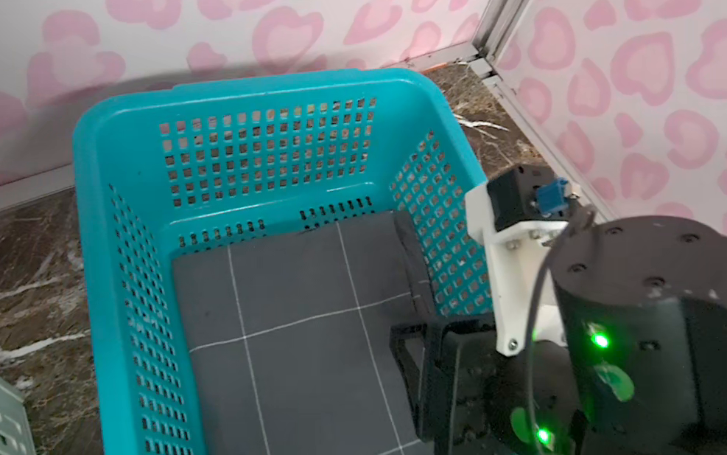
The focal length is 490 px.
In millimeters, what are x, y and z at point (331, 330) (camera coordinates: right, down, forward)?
(-23, 74, 392)

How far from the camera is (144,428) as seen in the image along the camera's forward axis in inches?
10.35

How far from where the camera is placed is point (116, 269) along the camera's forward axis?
289mm

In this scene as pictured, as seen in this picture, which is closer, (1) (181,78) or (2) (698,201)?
(1) (181,78)

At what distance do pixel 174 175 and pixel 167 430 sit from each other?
0.18m

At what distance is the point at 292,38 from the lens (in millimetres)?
436

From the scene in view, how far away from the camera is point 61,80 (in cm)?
35.2

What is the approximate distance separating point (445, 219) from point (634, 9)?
0.31 m

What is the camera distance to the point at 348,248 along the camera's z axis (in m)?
0.43

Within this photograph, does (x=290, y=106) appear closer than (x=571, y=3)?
Yes

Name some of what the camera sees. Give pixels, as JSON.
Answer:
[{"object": "basket", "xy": [122, 220]}]

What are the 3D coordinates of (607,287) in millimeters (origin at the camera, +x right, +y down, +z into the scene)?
(79, 18, 155)

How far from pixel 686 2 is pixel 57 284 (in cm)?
58.5

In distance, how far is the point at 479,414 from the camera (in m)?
0.25

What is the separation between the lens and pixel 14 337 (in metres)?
0.35

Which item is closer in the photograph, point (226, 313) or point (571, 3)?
point (226, 313)

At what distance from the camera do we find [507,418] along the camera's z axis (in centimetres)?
23.7

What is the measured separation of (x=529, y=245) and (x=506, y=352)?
0.05 metres
